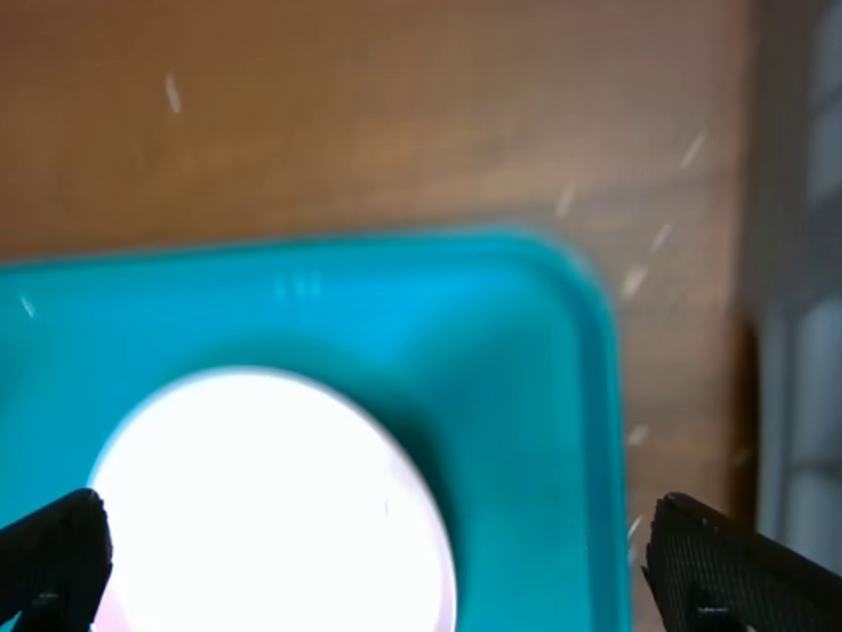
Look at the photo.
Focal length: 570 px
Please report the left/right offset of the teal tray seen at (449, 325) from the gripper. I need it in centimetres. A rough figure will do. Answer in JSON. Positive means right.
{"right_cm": 3}
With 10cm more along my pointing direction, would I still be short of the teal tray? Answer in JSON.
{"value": true}
